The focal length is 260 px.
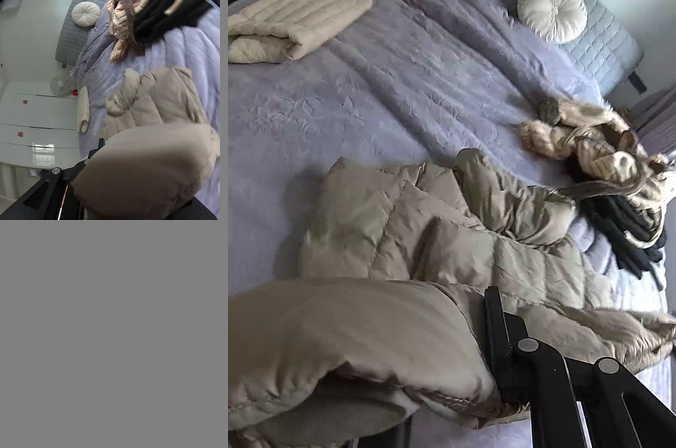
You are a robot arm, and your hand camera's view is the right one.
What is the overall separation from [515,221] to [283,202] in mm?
351

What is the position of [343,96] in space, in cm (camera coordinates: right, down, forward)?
(-19.5, -22.2, 39.2)

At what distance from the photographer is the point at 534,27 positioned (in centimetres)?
101.1

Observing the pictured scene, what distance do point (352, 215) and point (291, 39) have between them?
0.35 m

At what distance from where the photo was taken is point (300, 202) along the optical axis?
302mm

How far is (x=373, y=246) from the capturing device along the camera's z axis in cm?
29.2

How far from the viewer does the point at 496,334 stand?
86mm

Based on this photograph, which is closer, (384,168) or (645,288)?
(384,168)

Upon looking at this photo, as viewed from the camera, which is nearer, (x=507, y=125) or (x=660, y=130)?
(x=507, y=125)

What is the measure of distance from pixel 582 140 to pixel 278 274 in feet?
2.29

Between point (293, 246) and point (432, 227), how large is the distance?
184 millimetres

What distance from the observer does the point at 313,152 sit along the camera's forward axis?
13.10 inches

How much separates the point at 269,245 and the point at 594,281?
55.7cm

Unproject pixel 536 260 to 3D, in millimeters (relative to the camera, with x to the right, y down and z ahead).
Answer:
(134, 59, 399)

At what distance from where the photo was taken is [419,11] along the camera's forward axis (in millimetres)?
671

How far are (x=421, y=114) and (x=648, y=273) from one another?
897 mm

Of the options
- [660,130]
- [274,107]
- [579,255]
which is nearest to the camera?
[274,107]

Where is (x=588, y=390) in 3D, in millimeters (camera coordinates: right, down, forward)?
(40, 51, 59)

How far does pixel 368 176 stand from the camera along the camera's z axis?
1.048ft

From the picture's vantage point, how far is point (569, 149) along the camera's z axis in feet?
2.04

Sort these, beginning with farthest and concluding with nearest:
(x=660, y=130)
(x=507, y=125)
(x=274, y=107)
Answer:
(x=660, y=130) > (x=507, y=125) > (x=274, y=107)

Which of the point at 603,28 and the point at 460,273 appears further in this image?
the point at 603,28

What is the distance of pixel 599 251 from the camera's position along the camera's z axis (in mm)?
572
